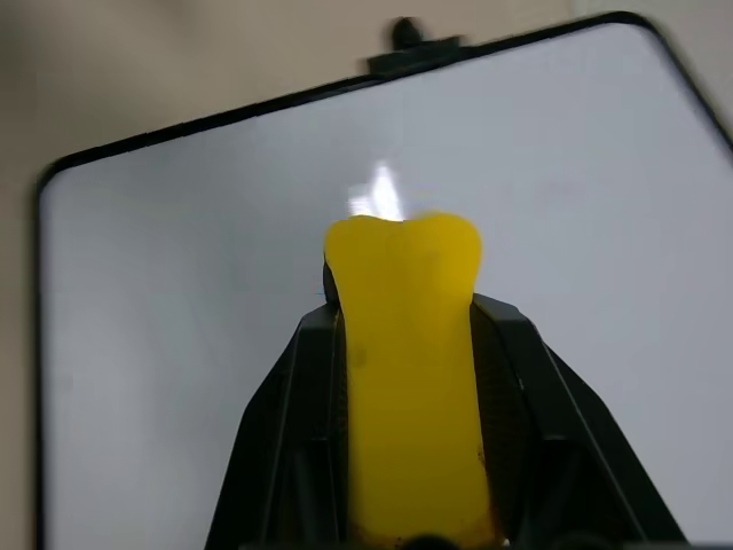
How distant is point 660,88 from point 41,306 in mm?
189

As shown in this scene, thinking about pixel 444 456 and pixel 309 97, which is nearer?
pixel 444 456

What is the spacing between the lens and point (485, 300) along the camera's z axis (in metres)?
0.091

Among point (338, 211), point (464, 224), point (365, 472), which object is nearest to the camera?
point (365, 472)

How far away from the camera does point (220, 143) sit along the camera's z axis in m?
0.133

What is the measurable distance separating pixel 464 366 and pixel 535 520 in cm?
2.7

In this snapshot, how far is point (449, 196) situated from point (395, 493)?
0.264 ft

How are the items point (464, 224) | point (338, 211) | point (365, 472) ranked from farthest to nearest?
point (338, 211), point (464, 224), point (365, 472)

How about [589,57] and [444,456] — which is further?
[589,57]

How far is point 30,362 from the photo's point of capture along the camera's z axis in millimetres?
119

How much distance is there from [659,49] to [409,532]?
15.4cm

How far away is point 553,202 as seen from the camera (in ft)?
0.406

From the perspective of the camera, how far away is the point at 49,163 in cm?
13.9

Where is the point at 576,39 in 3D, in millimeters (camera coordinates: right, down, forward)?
(68, -74, 140)

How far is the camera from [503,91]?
0.445 ft

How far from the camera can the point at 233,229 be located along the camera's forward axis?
0.126m

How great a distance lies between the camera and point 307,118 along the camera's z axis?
0.445 feet

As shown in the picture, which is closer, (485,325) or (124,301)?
(485,325)

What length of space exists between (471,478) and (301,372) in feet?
0.109

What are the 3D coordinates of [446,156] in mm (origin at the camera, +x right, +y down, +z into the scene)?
(25, -34, 130)

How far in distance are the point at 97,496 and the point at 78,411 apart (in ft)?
0.069

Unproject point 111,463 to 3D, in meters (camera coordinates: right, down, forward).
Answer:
(-0.060, 0.046, 0.108)

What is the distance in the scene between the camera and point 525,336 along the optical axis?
0.077 m
